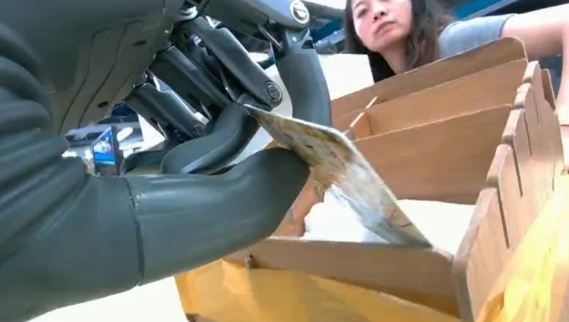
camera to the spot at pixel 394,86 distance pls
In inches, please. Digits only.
8.9
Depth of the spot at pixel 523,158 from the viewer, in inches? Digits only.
4.8
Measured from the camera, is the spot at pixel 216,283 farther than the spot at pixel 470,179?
Yep
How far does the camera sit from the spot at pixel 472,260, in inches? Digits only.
3.0
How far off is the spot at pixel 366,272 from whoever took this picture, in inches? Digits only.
4.0
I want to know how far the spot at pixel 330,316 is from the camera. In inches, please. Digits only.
4.6
